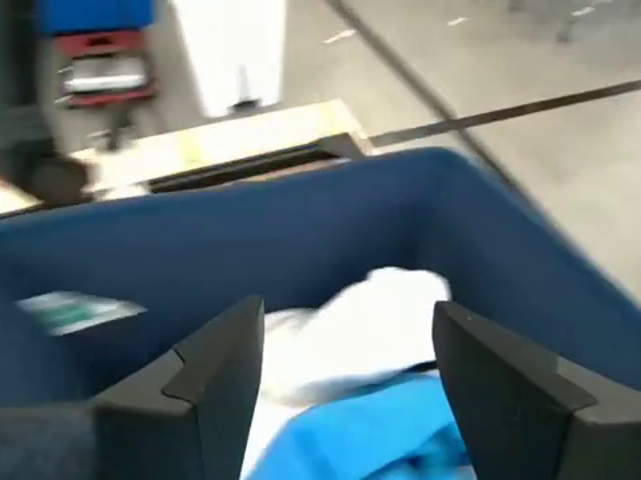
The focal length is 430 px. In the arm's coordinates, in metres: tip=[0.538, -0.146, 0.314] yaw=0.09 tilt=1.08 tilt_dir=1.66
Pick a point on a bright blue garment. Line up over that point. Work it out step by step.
Bright blue garment: at (382, 427)
Where the gripper would land: (333, 434)
Offset right in the image ≈ 0.022 m
Offset up in the image ≈ 0.005 m
Image right, in the arm's axes = (cos(yaw), sin(yaw)) = (cos(0.09), sin(0.09)) = (0.996, 0.090)
Image up, in the arm's axes = (-sin(yaw), cos(yaw)) = (-0.090, 0.996)
Move = offset right * image right + offset up * image up = 0.022 * (0.996, 0.090) + 0.005 * (-0.090, 0.996) = (0.021, 0.007) m
New position = tip + move = (0.538, -0.146) + (0.021, 0.007) = (0.559, -0.139) m
Length of the move = sqrt(0.021^2 + 0.007^2) = 0.022 m
Already lined up (within 0.02 m)? 0.022 >= 0.02, so no
